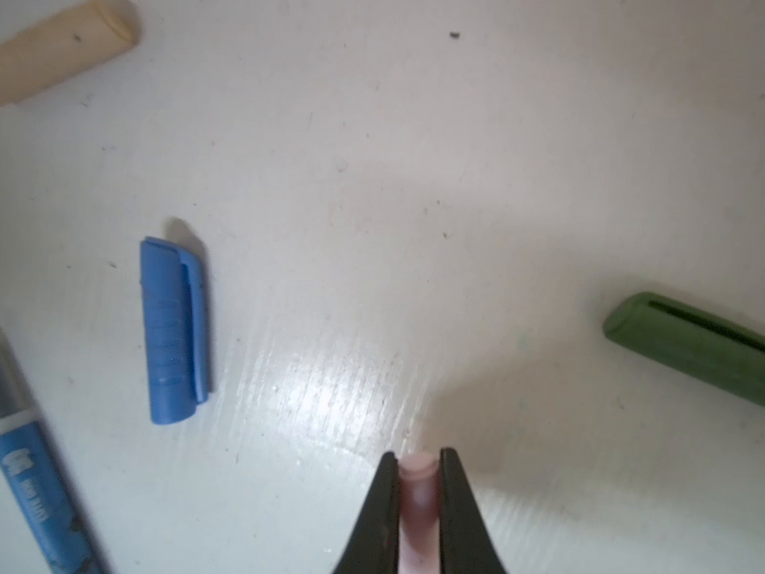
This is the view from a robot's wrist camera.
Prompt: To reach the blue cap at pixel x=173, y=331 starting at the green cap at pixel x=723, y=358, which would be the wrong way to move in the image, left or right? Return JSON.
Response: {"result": "right"}

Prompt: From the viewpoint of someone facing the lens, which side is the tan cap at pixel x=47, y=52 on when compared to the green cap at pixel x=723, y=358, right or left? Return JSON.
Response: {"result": "right"}

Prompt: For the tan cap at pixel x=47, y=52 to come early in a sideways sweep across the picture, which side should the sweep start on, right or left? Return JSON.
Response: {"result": "left"}

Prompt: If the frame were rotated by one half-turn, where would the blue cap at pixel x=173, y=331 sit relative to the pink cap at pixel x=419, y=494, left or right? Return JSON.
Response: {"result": "right"}

